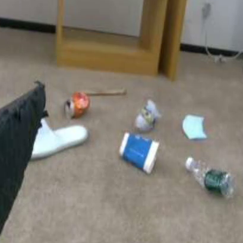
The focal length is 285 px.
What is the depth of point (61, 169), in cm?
84.3
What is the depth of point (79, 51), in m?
1.538
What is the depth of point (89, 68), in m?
1.574
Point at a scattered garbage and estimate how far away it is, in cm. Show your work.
Position in the image: (139, 151)
Opposite edges: (120, 146), (156, 158)
Size in pixels = sqrt((156 - 120)^2 + (158 - 146)^2) = 38 px
Actual size ≈ 12.3 cm
Distance = focal length * actual size / size in pixels = 285 * 12.3 / 38 = 92.2 cm
